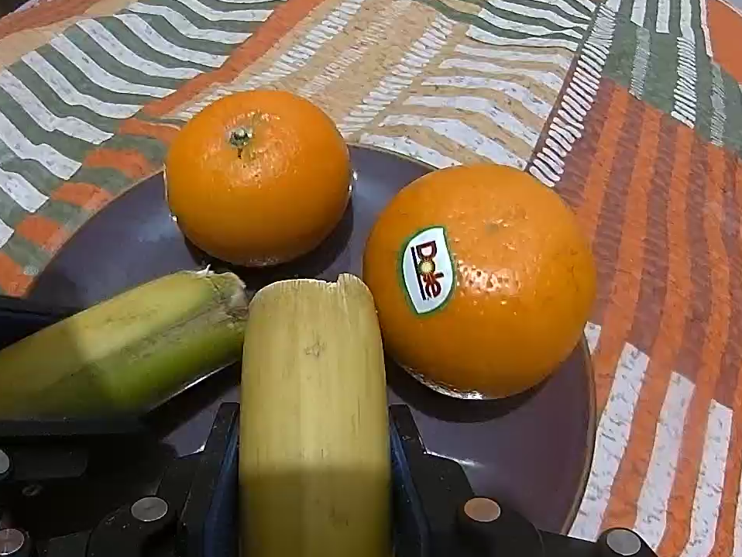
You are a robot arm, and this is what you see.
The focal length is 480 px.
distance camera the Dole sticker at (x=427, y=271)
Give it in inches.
Roughly 4.4 in

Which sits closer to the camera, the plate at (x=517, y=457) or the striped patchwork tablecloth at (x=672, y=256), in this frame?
The plate

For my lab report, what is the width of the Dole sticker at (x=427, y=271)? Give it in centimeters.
Roughly 1.3 cm

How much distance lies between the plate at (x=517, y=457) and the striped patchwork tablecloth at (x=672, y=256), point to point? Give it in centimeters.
Roughly 12.5 cm

